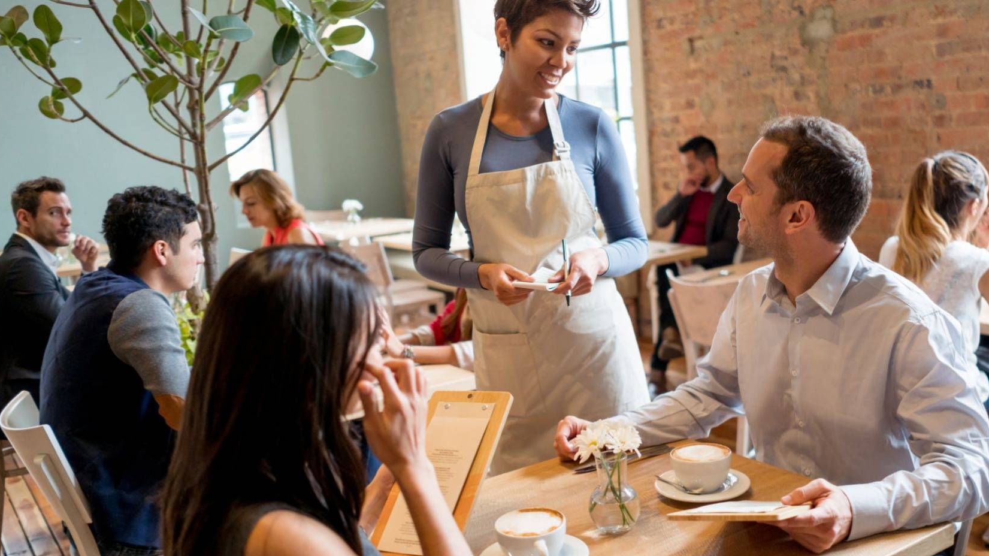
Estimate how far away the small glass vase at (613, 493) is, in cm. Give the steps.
Edge pixels: (614, 453), (613, 534)
Real size ≈ 12.7 cm
Size in pixels = sqrt((614 - 613)^2 + (534 - 453)^2) = 81 px
Focal length ≈ 920 px
Distance = focal length * real size / size in pixels = 920 * 12.7 / 81 = 144.2 cm
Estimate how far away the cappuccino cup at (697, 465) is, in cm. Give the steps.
Edge pixels: (670, 462), (731, 462)
Real size ≈ 10.2 cm
Size in pixels = 731 - 670 = 61 px
Distance = focal length * real size / size in pixels = 920 * 10.2 / 61 = 153.8 cm
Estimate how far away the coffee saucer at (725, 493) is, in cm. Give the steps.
Edge pixels: (654, 487), (751, 486)
Real size ≈ 16.2 cm
Size in pixels = sqrt((751 - 654)^2 + (487 - 486)^2) = 97 px
Distance = focal length * real size / size in pixels = 920 * 16.2 / 97 = 153.6 cm
